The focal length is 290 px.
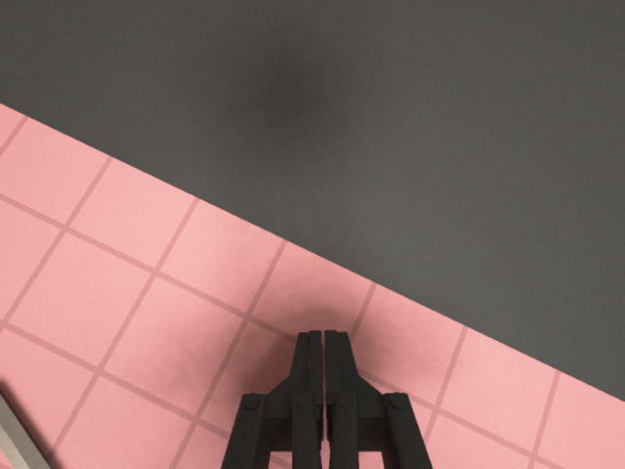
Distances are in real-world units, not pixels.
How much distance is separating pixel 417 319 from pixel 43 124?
193 mm

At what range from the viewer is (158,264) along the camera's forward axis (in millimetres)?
127

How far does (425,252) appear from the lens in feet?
0.442

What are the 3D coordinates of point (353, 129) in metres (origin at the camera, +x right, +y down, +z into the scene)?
(0.020, -0.052, 0.143)

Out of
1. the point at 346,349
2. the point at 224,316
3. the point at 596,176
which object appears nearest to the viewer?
the point at 346,349

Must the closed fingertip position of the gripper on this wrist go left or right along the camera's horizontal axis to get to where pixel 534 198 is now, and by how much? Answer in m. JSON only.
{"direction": "right", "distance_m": 0.104}

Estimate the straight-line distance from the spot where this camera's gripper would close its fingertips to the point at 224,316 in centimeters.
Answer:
4.5

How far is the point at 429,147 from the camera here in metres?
0.144

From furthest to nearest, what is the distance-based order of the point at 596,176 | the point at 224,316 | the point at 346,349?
the point at 596,176
the point at 224,316
the point at 346,349

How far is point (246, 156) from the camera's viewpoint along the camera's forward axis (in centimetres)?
13.8

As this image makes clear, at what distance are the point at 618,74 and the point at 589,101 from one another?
0.083ft

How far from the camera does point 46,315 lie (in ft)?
0.399

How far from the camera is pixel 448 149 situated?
14.4 centimetres

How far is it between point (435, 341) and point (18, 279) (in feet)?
0.593

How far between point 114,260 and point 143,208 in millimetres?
25

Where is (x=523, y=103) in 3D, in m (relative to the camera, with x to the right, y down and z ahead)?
(0.109, -0.068, 0.150)

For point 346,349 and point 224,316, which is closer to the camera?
point 346,349

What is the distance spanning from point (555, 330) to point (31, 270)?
0.759 ft

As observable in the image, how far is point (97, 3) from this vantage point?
0.484 feet

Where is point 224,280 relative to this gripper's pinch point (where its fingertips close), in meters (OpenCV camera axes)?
(-0.043, -0.025, 0.012)

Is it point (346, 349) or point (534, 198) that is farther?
point (534, 198)

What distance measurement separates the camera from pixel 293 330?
12.5 centimetres

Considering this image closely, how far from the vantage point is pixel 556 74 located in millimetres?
154

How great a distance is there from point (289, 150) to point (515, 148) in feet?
0.370

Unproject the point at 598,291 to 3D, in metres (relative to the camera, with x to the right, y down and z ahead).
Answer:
(0.133, 0.027, 0.136)

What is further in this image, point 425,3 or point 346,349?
point 425,3
